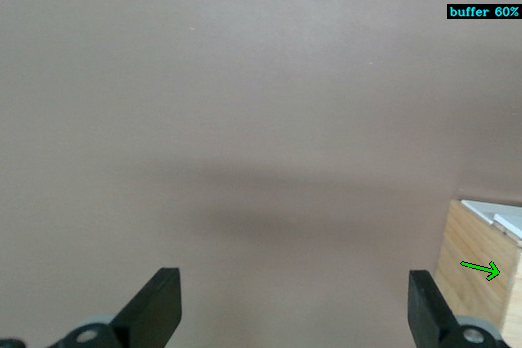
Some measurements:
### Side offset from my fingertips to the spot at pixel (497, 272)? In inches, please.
Right by 9.6 in.

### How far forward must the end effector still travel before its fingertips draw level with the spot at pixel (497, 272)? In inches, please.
13.1 in.

